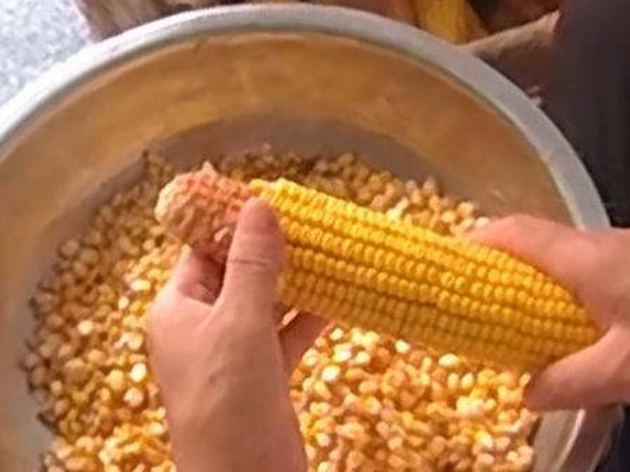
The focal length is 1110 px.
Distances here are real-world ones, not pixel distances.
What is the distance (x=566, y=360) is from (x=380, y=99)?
22.8 centimetres

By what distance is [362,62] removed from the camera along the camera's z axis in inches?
25.15

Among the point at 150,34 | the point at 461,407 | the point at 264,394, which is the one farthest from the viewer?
the point at 150,34

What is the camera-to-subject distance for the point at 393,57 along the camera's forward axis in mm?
631

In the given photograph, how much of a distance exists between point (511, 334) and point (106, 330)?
26.0cm

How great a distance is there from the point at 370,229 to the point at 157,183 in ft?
0.756

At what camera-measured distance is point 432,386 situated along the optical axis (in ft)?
1.912

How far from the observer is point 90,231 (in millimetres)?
678

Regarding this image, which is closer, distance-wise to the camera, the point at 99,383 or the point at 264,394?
the point at 264,394

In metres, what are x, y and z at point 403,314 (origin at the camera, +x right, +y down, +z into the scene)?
(0.039, 0.035, 0.485)

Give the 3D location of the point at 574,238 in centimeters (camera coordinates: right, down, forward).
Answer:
(11.0, 0.1, 47.1)

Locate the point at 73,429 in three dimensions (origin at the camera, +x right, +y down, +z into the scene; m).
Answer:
(-0.137, 0.110, 0.630)

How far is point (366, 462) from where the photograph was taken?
558 millimetres

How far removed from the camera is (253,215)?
48.0 centimetres

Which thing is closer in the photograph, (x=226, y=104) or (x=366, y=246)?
(x=366, y=246)

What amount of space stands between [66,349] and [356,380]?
0.178 meters

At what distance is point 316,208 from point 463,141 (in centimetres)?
16.5

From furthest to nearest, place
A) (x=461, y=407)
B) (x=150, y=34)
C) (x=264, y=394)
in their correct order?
(x=150, y=34) > (x=461, y=407) > (x=264, y=394)

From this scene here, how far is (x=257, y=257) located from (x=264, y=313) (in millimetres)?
26

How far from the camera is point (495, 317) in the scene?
18.89 inches

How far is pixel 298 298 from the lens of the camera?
0.497 meters

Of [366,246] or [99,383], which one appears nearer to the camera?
[366,246]

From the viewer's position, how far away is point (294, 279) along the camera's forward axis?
490 mm
